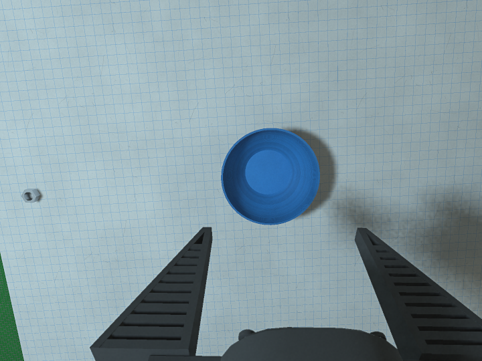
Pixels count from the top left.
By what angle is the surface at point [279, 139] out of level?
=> 53 deg
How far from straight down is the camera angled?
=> 11 deg
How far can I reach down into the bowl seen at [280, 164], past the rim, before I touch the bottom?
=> 2.9 cm
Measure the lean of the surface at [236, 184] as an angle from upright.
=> 40 deg
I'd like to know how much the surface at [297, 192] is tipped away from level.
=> 51 deg
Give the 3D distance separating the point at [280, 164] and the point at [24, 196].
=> 25.3 cm
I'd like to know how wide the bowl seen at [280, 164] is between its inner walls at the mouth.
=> 8.3 cm
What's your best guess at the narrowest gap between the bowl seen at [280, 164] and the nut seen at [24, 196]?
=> 18.7 cm
